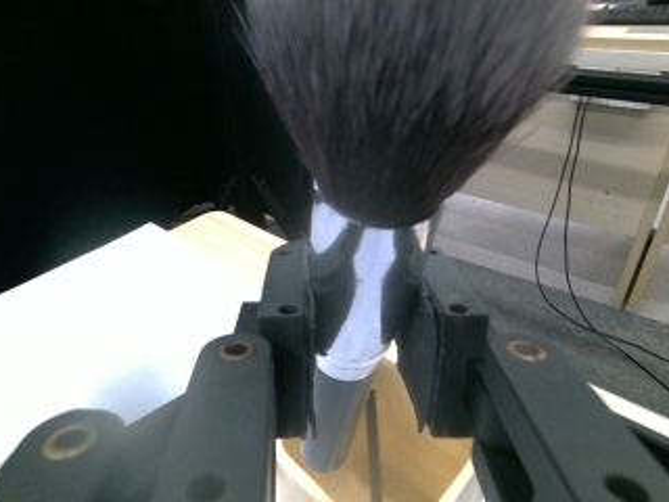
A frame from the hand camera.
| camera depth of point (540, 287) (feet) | 5 |
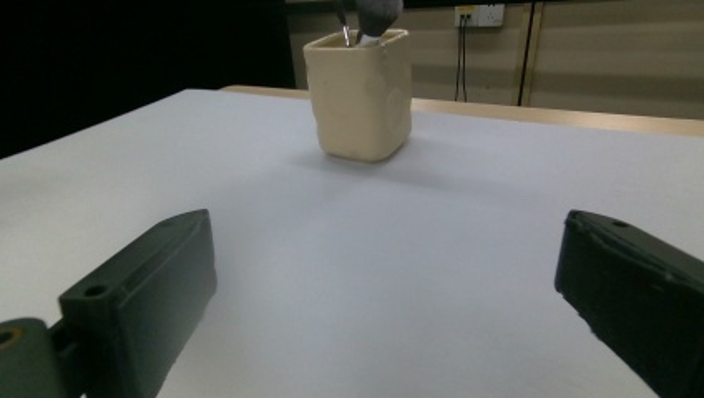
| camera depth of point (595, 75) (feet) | 4 |
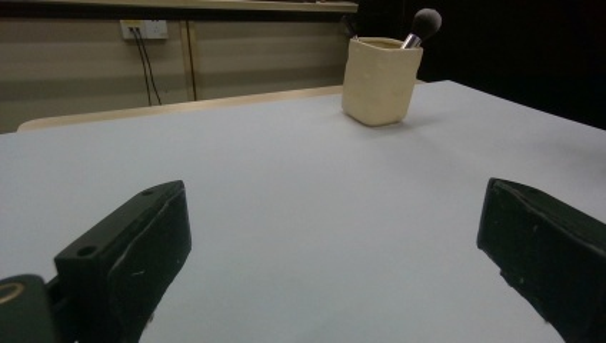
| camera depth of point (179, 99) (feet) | 5 |
